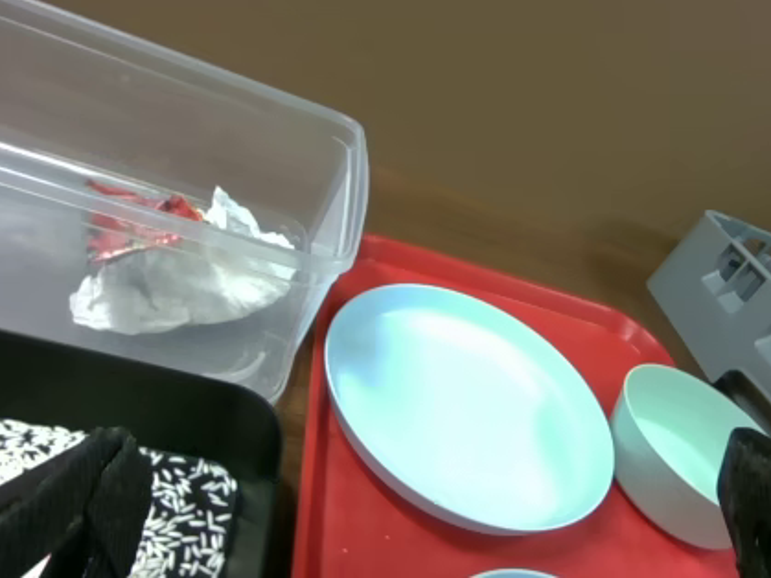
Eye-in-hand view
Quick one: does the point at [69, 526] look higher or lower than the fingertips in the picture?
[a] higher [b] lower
b
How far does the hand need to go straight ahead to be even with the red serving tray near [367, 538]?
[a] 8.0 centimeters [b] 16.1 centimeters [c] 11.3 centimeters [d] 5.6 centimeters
c
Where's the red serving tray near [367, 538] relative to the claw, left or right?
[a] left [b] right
a
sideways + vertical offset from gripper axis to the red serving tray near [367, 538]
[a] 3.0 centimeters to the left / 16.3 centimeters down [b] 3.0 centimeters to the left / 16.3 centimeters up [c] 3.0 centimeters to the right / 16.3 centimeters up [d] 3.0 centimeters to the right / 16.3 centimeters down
a
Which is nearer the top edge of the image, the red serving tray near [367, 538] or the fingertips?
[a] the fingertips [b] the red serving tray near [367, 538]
a
